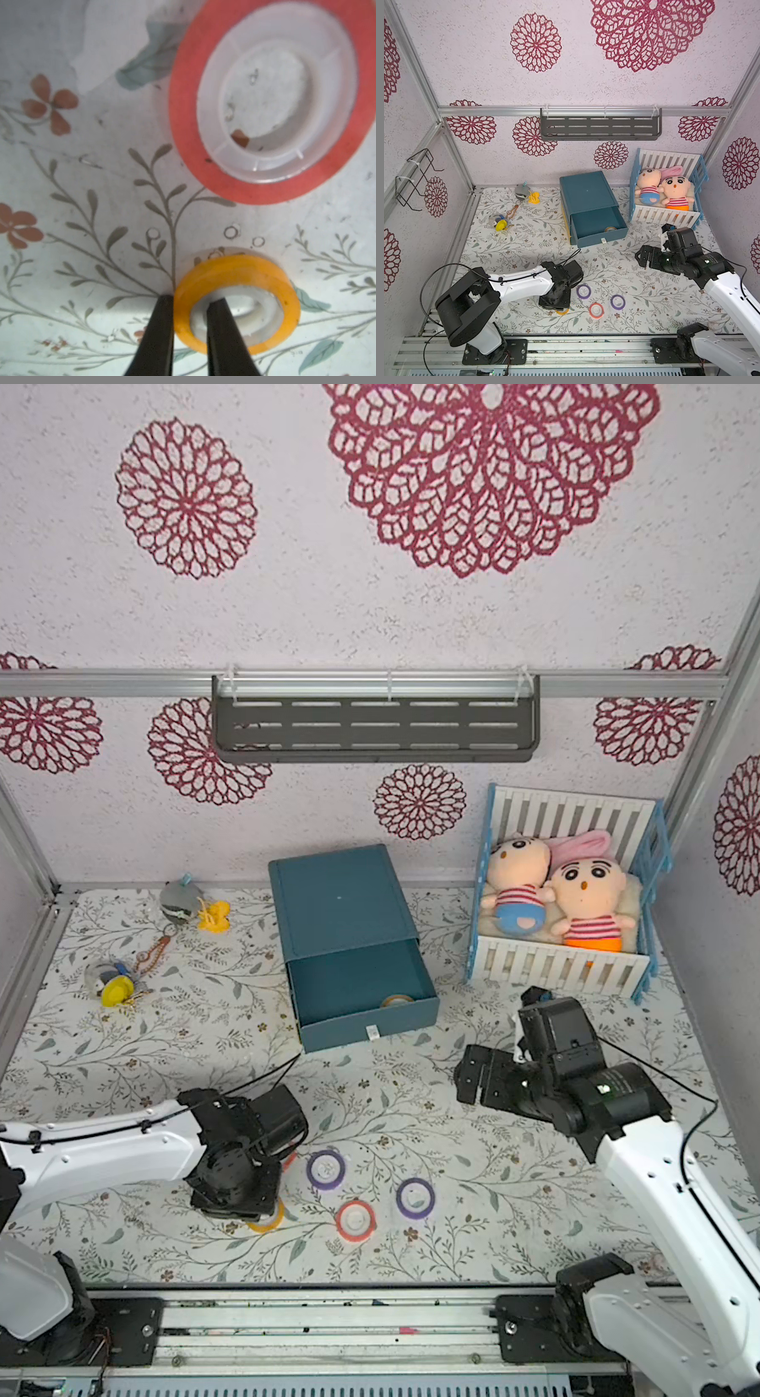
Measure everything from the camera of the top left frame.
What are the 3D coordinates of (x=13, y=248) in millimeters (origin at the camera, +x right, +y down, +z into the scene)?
(-66, 22, 83)

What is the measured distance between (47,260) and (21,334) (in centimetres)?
5.4

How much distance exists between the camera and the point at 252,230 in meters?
0.077

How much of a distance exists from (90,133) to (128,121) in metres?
0.012

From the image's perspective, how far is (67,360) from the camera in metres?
0.117

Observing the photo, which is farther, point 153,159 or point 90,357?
point 90,357

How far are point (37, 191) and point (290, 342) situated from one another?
0.132 meters

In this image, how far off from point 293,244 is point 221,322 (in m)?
0.037

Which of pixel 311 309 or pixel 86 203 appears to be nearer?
pixel 86 203

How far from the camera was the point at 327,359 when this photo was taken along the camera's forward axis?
11.4 centimetres

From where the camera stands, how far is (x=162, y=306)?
0.083 meters

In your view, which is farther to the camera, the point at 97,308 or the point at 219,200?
the point at 97,308

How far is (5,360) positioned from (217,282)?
127 millimetres

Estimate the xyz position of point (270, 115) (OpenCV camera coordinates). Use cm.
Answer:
(2.3, -1.9, 5.8)

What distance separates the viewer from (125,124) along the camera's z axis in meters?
0.061

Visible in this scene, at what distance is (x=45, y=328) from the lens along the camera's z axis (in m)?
0.104

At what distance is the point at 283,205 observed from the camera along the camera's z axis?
2.83 inches

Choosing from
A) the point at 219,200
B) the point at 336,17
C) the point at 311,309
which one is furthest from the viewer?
the point at 311,309

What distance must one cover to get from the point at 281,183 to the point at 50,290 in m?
0.101

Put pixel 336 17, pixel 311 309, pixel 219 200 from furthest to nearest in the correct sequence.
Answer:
pixel 311 309
pixel 219 200
pixel 336 17

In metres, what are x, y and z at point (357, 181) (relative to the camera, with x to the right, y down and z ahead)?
(0.056, -0.002, 0.067)

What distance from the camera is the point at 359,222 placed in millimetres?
74

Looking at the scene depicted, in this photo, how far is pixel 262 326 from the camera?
3.72 inches
